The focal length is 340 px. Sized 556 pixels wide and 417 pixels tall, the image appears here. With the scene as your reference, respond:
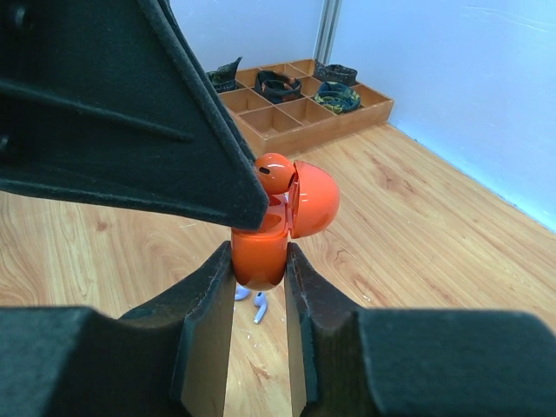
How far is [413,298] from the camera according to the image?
0.393m

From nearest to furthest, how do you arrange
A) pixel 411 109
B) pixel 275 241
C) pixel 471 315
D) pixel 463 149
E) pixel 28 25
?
1. pixel 471 315
2. pixel 28 25
3. pixel 275 241
4. pixel 463 149
5. pixel 411 109

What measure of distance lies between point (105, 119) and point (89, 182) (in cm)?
1.8

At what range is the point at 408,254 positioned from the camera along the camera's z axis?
446 mm

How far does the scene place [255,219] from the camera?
0.110m

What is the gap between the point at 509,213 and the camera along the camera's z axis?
542 millimetres

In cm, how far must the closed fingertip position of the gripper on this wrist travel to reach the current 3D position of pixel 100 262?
30.2

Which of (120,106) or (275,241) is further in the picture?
(275,241)

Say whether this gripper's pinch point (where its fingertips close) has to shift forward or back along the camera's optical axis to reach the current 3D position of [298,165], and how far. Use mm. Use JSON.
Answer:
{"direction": "back", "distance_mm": 20}

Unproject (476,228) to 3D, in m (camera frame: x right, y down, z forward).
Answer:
(0.301, 0.034, 0.502)

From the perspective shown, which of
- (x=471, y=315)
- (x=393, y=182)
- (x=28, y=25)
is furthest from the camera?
(x=393, y=182)

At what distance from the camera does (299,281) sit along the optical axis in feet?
0.328

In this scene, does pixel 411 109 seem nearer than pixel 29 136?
No

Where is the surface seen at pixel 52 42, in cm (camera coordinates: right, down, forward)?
(-5.4, -4.0, 8.1)

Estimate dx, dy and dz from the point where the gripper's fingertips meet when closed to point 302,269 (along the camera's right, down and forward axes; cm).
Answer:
(1.5, 0.1, -3.8)

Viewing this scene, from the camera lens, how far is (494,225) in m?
0.512

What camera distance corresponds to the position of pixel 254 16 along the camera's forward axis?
29.04 inches

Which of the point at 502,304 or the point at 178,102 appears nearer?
the point at 178,102

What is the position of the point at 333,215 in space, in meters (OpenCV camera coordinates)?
(0.021, 0.003, 0.121)

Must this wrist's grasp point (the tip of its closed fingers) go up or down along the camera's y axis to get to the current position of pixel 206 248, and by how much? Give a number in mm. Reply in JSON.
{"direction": "down", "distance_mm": 31}

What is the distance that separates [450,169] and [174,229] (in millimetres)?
501

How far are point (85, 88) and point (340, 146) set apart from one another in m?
0.582

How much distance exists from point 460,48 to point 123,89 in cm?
66.9

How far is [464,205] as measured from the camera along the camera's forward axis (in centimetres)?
54.2

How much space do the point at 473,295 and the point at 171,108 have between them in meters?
0.435

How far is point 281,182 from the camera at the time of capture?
0.125 metres

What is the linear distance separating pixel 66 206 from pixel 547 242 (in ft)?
2.238
